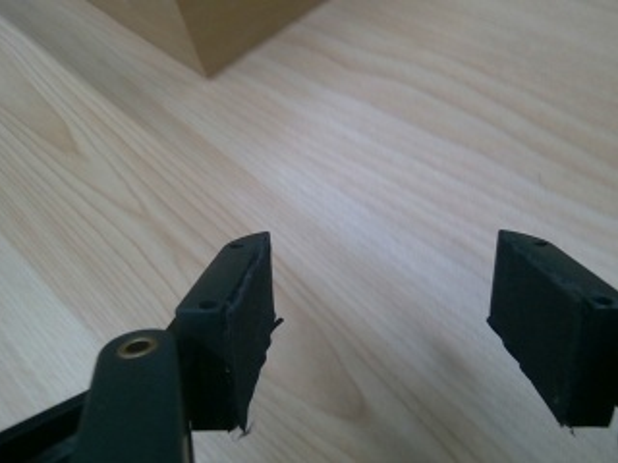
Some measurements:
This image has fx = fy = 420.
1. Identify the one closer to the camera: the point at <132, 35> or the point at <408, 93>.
the point at <408, 93>
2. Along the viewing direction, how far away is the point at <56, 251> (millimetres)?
157 mm
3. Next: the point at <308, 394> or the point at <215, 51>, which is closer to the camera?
the point at <308, 394>
